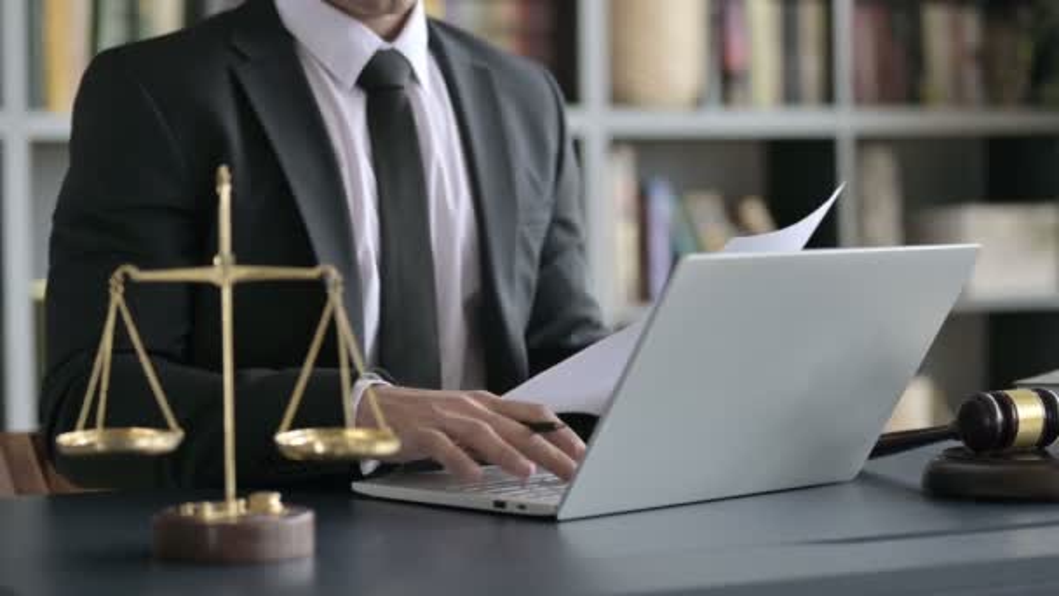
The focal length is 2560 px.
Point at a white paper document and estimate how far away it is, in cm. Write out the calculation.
Pixel: (615, 349)
Endpoints: (511, 398), (842, 189)
Size in pixels = √((842 − 511)² + (398 − 189)²) = 391 px
Physical size ≈ 29.9 cm
Depth = focal length × physical size ÷ size in pixels = 2560 × 29.9 ÷ 391 = 195.8 cm
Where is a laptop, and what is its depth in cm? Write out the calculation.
Pixel: (741, 382)
Endpoints: (359, 492), (971, 272)
Size in pixels = √((971 − 359)² + (492 − 272)²) = 650 px
Physical size ≈ 47.1 cm
Depth = focal length × physical size ÷ size in pixels = 2560 × 47.1 ÷ 650 = 185.5 cm
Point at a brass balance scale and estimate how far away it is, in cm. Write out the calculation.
Pixel: (321, 445)
Endpoints: (220, 169), (244, 560)
Size in pixels = √((244 − 220)² + (560 − 169)²) = 392 px
Physical size ≈ 25.8 cm
Depth = focal length × physical size ÷ size in pixels = 2560 × 25.8 ÷ 392 = 168.5 cm
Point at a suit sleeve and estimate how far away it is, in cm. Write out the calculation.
Pixel: (152, 234)
Endpoints: (86, 74), (211, 485)
Size in pixels = √((211 − 86)² + (485 − 74)²) = 430 px
Physical size ≈ 38.8 cm
Depth = focal length × physical size ÷ size in pixels = 2560 × 38.8 ÷ 430 = 231.0 cm
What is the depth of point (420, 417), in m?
1.981
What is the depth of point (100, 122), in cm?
237.0
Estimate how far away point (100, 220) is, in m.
2.315
